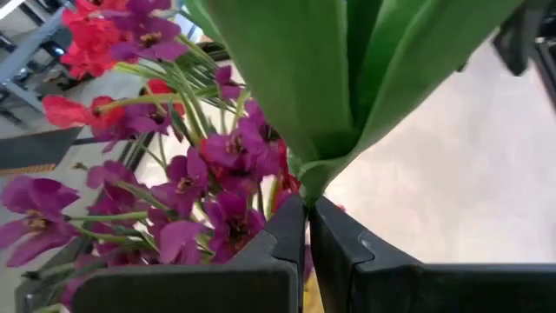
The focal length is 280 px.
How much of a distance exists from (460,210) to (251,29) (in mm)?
390

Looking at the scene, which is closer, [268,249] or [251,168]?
[268,249]

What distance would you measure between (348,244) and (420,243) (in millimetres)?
337

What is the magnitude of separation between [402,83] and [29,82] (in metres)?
4.358

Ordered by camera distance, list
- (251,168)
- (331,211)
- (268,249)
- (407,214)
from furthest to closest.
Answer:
(407,214), (251,168), (331,211), (268,249)

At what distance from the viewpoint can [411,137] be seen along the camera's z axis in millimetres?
440

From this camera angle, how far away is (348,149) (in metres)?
0.083

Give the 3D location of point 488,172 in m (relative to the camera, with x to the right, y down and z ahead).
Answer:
(0.279, 0.018, 0.374)

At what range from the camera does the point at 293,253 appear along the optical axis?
0.062 metres

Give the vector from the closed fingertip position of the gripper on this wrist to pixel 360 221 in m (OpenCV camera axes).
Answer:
(0.101, 0.067, 0.280)

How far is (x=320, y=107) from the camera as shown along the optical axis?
7.4 centimetres

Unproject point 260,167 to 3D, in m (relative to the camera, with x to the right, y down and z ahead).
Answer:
(-0.011, 0.005, 0.157)

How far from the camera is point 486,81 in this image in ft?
1.497

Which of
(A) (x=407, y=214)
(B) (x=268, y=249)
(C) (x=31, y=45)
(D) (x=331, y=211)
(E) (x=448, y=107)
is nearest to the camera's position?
(B) (x=268, y=249)

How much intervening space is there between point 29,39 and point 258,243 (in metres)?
3.843

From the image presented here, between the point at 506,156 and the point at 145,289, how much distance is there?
47.3 centimetres

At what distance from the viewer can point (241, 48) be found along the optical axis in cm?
6.7

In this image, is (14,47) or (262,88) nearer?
(262,88)

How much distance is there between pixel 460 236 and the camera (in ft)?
1.119

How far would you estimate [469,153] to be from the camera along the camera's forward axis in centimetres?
39.7

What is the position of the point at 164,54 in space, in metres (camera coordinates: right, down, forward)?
(-0.062, -0.056, 0.150)

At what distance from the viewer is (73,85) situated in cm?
315.8

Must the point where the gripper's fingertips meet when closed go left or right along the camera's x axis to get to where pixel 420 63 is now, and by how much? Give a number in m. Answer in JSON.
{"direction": "right", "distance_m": 0.024}

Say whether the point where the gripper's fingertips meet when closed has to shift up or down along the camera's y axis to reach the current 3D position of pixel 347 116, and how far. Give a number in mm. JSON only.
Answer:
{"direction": "up", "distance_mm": 31}

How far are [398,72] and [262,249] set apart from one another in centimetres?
5.4

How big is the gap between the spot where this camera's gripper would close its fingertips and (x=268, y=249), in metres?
0.047

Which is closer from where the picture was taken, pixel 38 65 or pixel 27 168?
pixel 27 168
